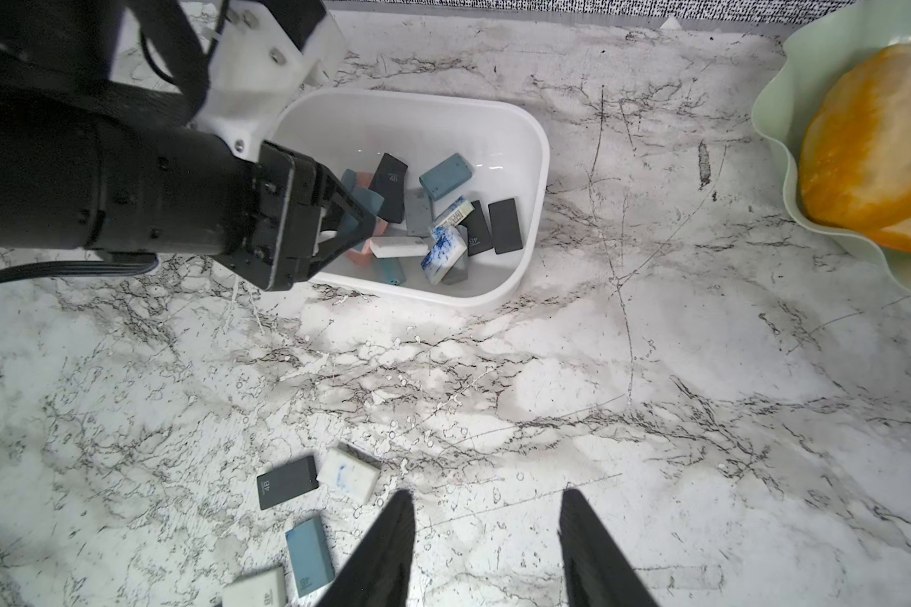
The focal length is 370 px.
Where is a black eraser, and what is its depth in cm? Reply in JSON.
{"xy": [287, 481], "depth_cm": 29.5}
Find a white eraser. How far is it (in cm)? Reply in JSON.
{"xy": [254, 596], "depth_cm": 27.4}
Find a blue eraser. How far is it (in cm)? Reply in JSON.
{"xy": [305, 540], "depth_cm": 28.0}
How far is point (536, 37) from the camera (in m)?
0.41
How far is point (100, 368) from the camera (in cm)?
35.7
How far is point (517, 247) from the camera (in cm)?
32.6
